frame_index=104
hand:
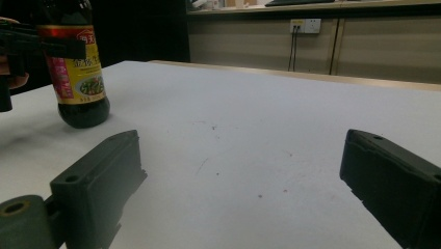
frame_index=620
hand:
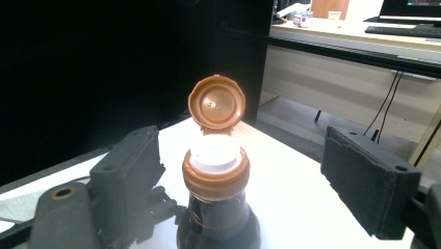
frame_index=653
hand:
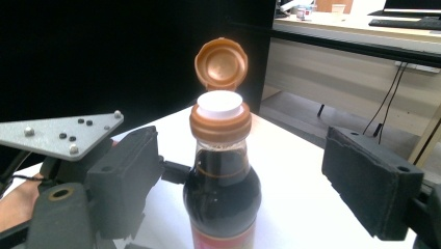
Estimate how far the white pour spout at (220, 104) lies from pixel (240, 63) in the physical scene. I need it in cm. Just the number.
4.8
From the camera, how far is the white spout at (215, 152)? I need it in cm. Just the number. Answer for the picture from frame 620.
12.9
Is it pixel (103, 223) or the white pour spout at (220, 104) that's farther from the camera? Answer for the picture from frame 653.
white pour spout at (220, 104)
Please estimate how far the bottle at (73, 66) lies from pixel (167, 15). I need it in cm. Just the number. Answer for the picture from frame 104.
125.6
